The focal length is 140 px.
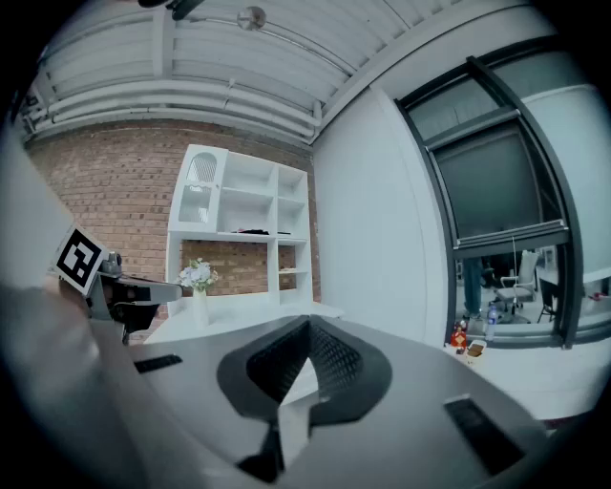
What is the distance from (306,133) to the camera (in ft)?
4.52

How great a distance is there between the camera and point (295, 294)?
3.941ft

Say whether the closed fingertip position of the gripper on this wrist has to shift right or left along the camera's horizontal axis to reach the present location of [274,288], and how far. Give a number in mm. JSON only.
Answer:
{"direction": "left", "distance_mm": 240}

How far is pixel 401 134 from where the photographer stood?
30.09 inches

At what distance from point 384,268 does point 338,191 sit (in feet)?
2.71

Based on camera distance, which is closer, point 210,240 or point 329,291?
point 210,240

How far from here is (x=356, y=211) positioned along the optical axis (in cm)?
114.5

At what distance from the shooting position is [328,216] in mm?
1436

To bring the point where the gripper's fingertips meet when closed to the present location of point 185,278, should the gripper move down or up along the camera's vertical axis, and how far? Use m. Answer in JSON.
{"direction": "down", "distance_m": 0.104}

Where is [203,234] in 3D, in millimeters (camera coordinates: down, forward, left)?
(-62, 804, 668)

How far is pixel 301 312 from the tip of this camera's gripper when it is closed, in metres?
0.83

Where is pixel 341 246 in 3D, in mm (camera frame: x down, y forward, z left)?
(24, 1277, -297)

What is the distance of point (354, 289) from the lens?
1.12 meters

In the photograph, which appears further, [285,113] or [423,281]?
[285,113]

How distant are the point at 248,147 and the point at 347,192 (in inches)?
44.23

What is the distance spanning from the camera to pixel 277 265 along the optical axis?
1.00 meters

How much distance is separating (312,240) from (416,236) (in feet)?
3.27

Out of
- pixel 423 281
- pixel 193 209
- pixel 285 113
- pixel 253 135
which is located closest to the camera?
pixel 423 281

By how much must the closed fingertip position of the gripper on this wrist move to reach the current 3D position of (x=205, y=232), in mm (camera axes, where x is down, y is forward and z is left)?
(-124, 662, 617)

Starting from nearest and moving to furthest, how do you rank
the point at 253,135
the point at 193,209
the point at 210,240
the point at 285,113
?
1. the point at 193,209
2. the point at 210,240
3. the point at 285,113
4. the point at 253,135

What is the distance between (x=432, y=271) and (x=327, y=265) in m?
0.92

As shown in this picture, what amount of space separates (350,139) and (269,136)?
0.94 metres

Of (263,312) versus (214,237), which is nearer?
(263,312)

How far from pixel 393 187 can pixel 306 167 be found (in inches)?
44.74

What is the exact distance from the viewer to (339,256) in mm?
1290

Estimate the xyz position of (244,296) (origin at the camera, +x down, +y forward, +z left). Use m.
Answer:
(0.407, 1.032, 0.493)

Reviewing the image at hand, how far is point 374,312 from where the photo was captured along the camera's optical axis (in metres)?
0.94
